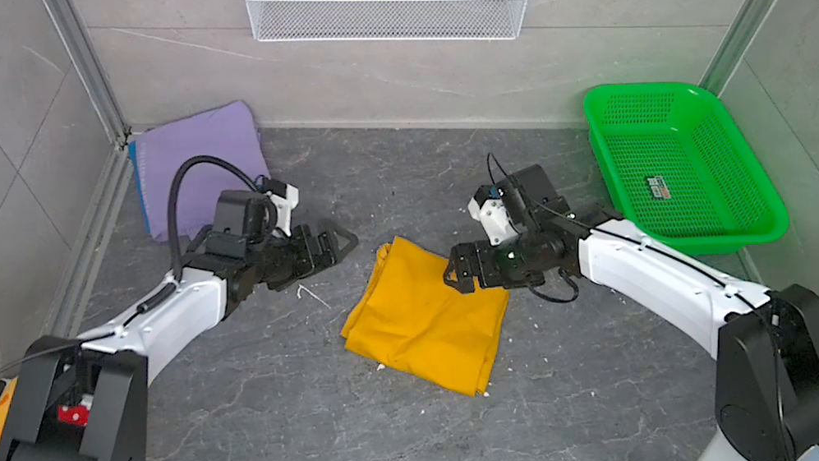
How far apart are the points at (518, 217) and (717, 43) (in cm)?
66.1
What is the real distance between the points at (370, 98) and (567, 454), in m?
0.724
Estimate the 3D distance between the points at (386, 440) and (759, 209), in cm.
73.4
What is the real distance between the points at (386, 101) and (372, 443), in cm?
65.3
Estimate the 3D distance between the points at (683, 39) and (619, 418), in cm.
68.7
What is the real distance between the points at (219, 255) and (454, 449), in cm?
42.8
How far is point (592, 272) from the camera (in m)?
0.637
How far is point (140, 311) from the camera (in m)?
0.527
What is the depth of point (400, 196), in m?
1.121
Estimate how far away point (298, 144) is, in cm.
120.9
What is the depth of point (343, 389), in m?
0.889
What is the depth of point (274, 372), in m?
0.907
